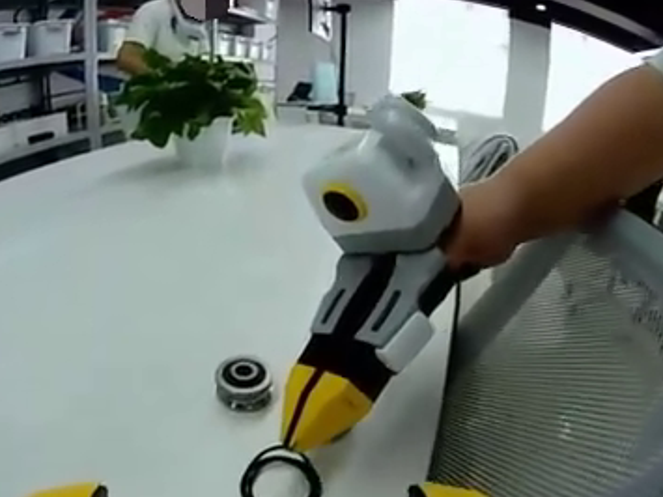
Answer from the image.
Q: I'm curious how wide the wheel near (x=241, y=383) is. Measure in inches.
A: 1.6 inches
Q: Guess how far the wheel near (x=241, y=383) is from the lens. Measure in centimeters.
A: 27.7 centimeters
